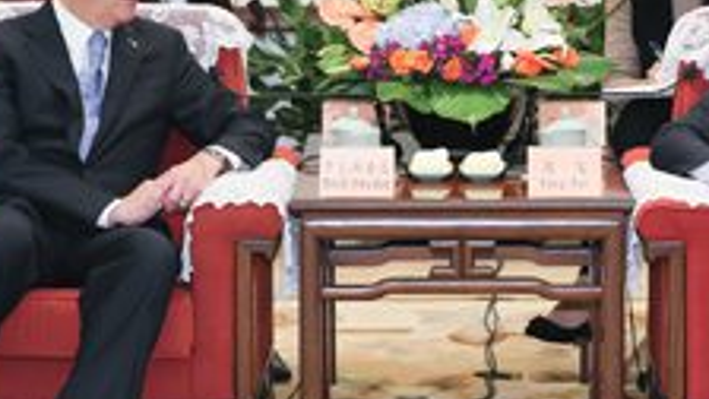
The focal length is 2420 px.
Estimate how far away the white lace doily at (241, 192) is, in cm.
509.8
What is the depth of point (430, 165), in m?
5.309
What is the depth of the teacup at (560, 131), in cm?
541.0
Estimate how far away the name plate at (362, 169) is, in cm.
519.1
